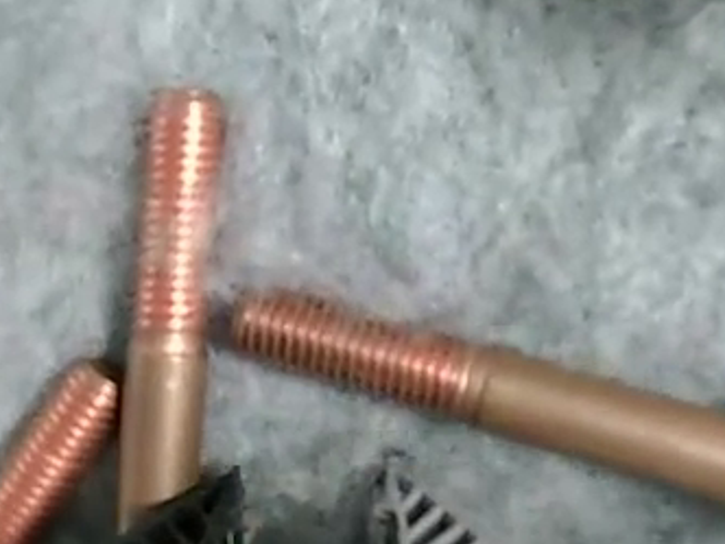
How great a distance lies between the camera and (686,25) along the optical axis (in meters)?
0.112

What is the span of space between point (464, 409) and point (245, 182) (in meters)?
0.037

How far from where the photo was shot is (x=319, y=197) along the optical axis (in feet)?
0.383

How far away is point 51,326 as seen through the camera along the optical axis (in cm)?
12.1

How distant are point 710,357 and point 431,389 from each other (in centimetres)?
3.2

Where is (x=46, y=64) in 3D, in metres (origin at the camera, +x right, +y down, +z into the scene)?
(-0.038, -0.025, 0.118)

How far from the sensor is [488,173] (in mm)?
115

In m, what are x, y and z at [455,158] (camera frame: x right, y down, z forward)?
(0.010, -0.013, 0.115)

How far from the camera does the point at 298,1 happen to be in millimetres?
115

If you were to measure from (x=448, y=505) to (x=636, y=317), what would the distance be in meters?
0.031

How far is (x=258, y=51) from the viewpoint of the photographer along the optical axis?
116mm

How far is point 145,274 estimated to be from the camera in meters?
0.113

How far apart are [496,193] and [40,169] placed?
2.15 inches

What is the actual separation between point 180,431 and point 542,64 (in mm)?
58

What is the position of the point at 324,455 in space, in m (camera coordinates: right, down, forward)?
(-0.005, 0.023, 0.120)

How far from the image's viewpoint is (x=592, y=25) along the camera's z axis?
113 millimetres

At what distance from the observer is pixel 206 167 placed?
0.368ft

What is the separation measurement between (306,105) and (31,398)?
0.165 ft
